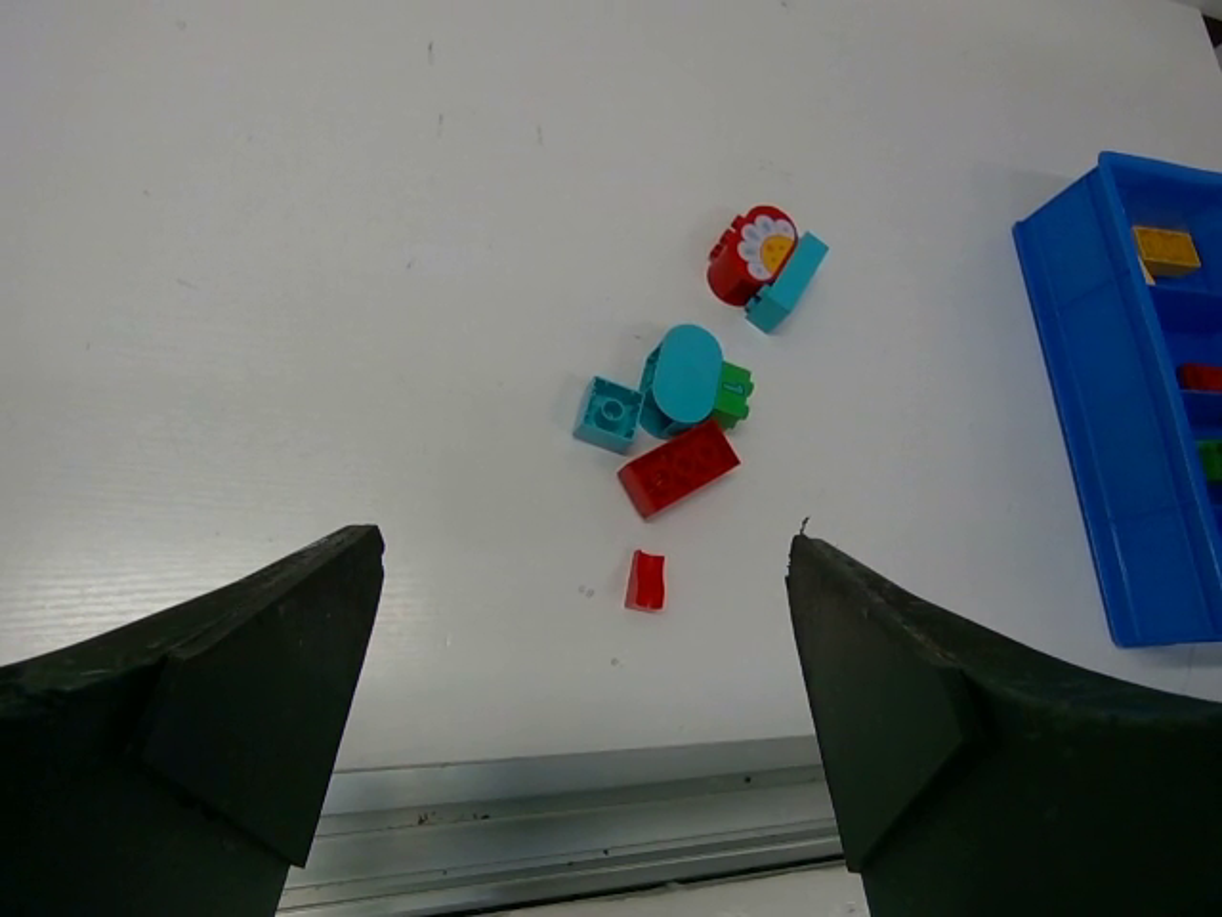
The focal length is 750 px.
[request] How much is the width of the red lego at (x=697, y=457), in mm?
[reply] 31
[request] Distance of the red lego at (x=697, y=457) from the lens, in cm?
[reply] 42.8
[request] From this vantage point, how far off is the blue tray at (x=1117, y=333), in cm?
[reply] 50.9
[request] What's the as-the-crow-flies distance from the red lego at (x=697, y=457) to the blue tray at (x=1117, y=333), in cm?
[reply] 32.1
